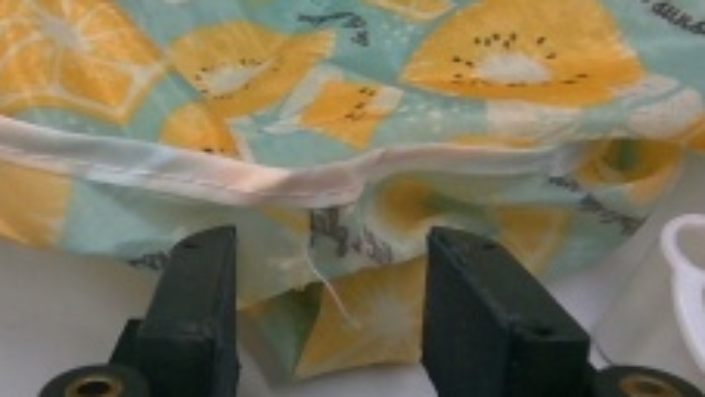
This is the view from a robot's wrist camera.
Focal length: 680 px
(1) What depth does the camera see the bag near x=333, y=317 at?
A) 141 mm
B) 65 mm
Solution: A)
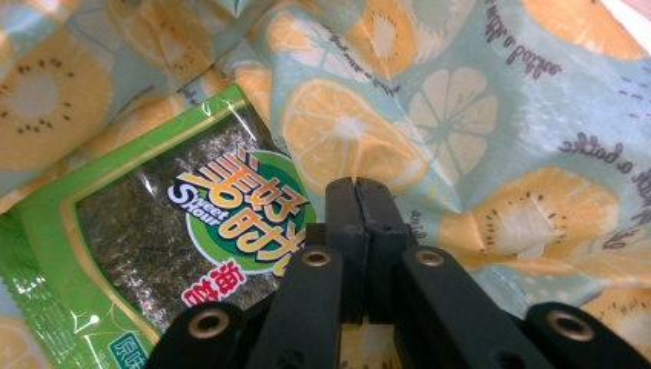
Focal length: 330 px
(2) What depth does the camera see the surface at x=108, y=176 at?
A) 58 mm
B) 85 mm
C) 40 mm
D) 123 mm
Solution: D)
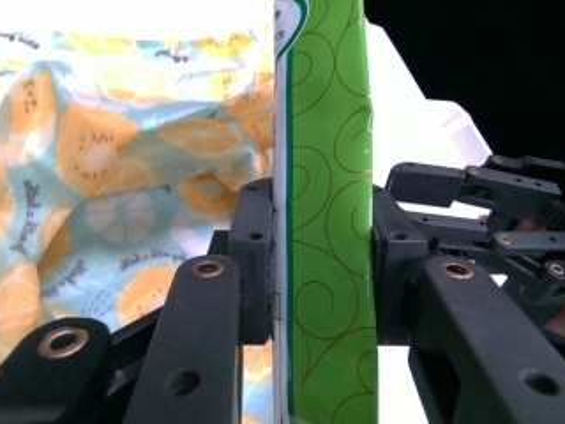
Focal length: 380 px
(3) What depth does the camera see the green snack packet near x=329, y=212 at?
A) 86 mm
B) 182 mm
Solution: A)
